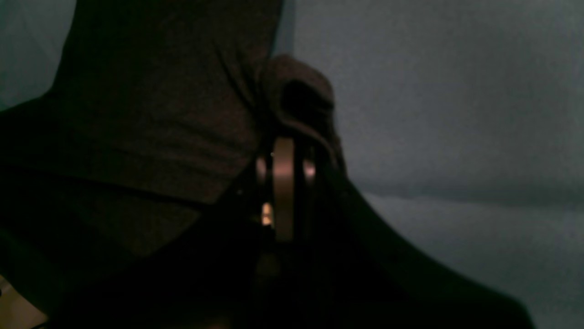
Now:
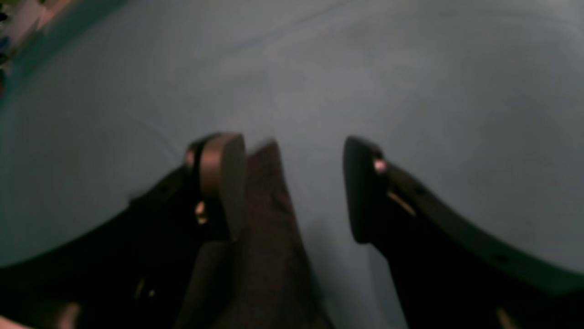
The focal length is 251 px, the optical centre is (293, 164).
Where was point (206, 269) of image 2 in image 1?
[198, 87]
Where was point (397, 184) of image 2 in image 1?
on the gripper
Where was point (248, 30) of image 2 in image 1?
out of view
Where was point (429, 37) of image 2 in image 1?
out of view
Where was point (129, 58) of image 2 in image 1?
out of view
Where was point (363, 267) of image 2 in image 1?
[422, 92]
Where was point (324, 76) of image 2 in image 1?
out of view
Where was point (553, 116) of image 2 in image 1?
out of view
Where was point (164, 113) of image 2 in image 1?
out of view
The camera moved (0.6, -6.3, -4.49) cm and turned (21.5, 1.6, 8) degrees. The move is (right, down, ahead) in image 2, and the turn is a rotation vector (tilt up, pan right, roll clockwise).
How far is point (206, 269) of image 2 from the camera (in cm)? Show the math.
Match in image 1: (198, 87)
Lens distortion: small
Without the rotation = (198, 87) rotated by (-21.5, -1.6, -8) degrees = (190, 197)
Shift in y = 197 - 269 = -72 px
Pixels from centre = 197 - 164 = 33 px
Depth = (focal length · move down - pixels from centre · move ahead) / shift = (251 · (-6.3) - 33 · (-4.49)) / (-72) = (-1581.3 - (-148.17)) / (-72) = -1433.13 / (-72) = 19.9 cm
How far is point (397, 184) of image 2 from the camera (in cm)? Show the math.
Match in image 1: it moves with the camera, so can't triangulate
Estimated depth ≈ 7.6 cm
